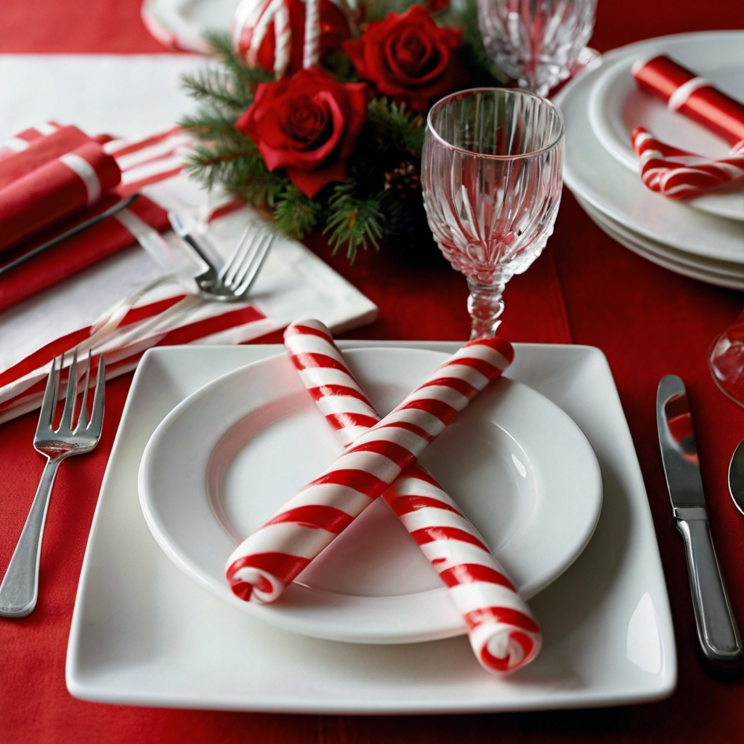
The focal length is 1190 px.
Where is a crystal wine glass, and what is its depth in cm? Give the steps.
Position in the image: (492, 188)
Edges: (484, 338), (497, 88)
Apparent size = sqrt((497 - 484)**2 + (338 - 88)**2) = 250 px
Physical size ~ 14.1 cm
Depth = focal length * physical size / apparent size = 1190 * 14.1 / 250 = 67.1 cm
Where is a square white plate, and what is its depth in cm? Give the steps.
Position in the image: (330, 676)
Edges: (75, 600), (660, 578)
Apparent size = sqrt((660 - 75)**2 + (600 - 578)**2) = 585 px
Physical size ~ 26.1 cm
Depth = focal length * physical size / apparent size = 1190 * 26.1 / 585 = 53.1 cm
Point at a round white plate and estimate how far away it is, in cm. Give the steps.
Position in the image: (377, 553)
Edges: (139, 486), (600, 504)
Apparent size = sqrt((600 - 139)**2 + (504 - 486)**2) = 461 px
Physical size ~ 22.5 cm
Depth = focal length * physical size / apparent size = 1190 * 22.5 / 461 = 58.1 cm
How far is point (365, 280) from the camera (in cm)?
78.2
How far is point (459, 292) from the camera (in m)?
0.77
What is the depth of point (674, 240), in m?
0.73
